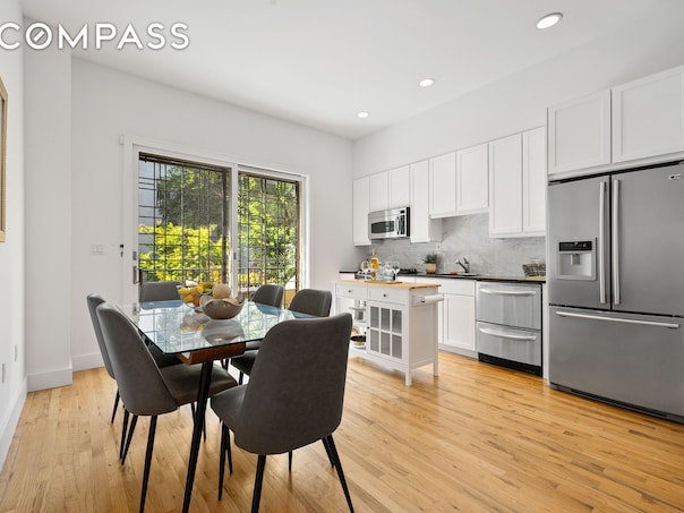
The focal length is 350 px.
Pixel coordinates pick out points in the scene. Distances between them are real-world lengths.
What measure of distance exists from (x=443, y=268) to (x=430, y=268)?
177 mm

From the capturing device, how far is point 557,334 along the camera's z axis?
298 centimetres

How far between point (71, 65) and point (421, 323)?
4.09 metres

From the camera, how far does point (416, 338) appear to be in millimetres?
3109

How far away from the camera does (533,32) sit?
309 centimetres

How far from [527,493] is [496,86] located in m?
3.87

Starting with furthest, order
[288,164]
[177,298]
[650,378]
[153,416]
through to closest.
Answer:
[288,164], [177,298], [650,378], [153,416]

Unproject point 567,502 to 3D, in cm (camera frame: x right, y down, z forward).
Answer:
(102, 111, 161)

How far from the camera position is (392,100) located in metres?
4.38

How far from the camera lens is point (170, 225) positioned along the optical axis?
3.98 m

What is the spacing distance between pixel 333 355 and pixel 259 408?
1.03ft

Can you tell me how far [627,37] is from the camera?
303cm

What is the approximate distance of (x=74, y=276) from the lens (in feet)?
10.9

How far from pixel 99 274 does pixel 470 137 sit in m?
4.29

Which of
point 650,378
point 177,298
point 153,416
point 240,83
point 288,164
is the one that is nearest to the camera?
point 153,416

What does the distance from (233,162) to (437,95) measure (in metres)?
2.62

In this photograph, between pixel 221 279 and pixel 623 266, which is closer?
pixel 623 266

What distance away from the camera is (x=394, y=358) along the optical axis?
3178 mm

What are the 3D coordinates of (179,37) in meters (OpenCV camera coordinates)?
(-1.43, -1.92, 3.08)

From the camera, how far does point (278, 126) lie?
4866mm

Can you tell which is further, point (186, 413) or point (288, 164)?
point (288, 164)

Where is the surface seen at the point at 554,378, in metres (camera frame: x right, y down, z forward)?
(1.78, 1.03, 3.00)

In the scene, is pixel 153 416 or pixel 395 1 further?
pixel 395 1
